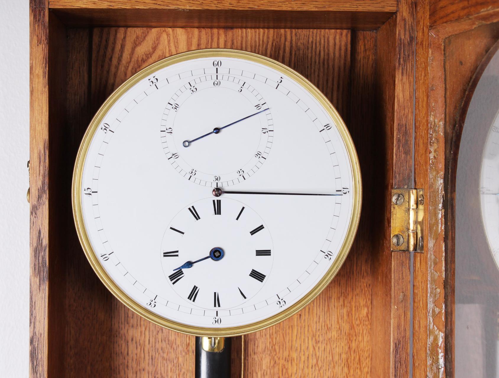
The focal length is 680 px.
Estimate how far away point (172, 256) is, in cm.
59.0
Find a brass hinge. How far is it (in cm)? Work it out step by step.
Pixel: (407, 220)
Opposite edges: (407, 189), (407, 250)
Span in pixels = 250 - 189 = 61 px
Actual span ≈ 5.3 cm
Depth = focal length * actual span / span in pixels = 680 * 5.3 / 61 = 59.1 cm
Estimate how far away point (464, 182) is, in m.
0.572
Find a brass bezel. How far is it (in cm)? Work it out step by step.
Pixel: (181, 325)
Opposite edges: (79, 238), (355, 150)
Span in pixels = sqrt((355 - 79)^2 + (238 - 150)^2) = 290 px
Actual span ≈ 24.9 cm
Depth = focal length * actual span / span in pixels = 680 * 24.9 / 290 = 58.4 cm
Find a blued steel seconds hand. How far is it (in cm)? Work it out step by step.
Pixel: (219, 128)
Opposite edges: (182, 144), (268, 107)
Span in pixels = sqrt((268 - 182)^2 + (144 - 107)^2) = 94 px
Actual span ≈ 8.2 cm
Depth = focal length * actual span / span in pixels = 680 * 8.2 / 94 = 59.3 cm
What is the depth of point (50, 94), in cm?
60.1
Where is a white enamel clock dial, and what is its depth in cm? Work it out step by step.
Pixel: (217, 193)
Opposite edges: (85, 251), (347, 133)
Span in pixels = sqrt((347 - 85)^2 + (251 - 133)^2) = 287 px
Actual span ≈ 25.0 cm
Depth = focal length * actual span / span in pixels = 680 * 25.0 / 287 = 59.2 cm
